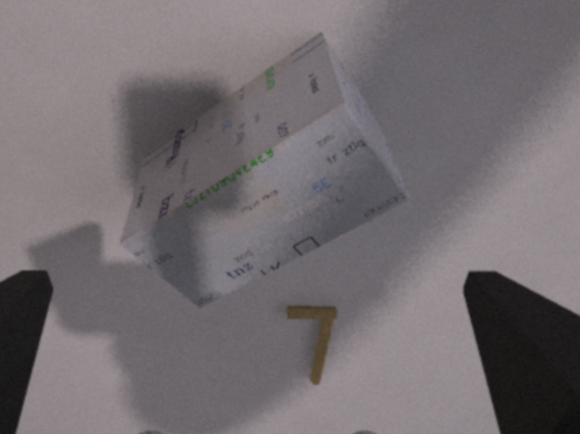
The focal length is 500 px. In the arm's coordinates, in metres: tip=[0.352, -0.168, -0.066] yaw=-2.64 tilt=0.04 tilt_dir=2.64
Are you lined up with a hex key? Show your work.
Hex key: pixel (324, 333)
Spot straight below the gripper: (256, 214)
Gap right in the picture ≈ 0.035 m
Gap up in the picture ≈ -0.116 m
Picture right, in the arm's axes = (cos(yaw), sin(yaw)) = (cos(-2.64), sin(-2.64)) = (-0.877, -0.481)
Picture up, in the arm's axes = (-sin(yaw), cos(yaw)) = (0.481, -0.877)
Move = gap right × picture right + gap up × picture up = 0.035 × (-0.877, -0.481) + (-0.116) × (0.481, -0.877) = (-0.086, 0.085) m
Target = tip + move = (0.352, -0.168) + (-0.086, 0.085) = (0.266, -0.083) m
Distance to move = √((-0.086)² + 0.085²) = 0.121 m
Lined up (within 0.02 m)? 0.121 ≥ 0.02, so no
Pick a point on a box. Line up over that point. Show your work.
Box: pixel (262, 178)
Spot straight below the gripper: (256, 214)
Gap right in the picture ≈ 0.002 m
Gap up in the picture ≈ 0.012 m
Picture right, in the arm's axes = (cos(yaw), sin(yaw)) = (cos(-2.64), sin(-2.64)) = (-0.877, -0.481)
Picture up, in the arm's axes = (-sin(yaw), cos(yaw)) = (0.481, -0.877)
Move = gap right × picture right + gap up × picture up = 0.002 × (-0.877, -0.481) + 0.012 × (0.481, -0.877) = (0.004, -0.011) m
Target = tip + move = (0.352, -0.168) + (0.004, -0.011) = (0.356, -0.179) m
Distance to move = √(0.004² + (-0.011)²) = 0.012 m
Lined up already (within 0.02 m)? 0.012 < 0.02, so yes
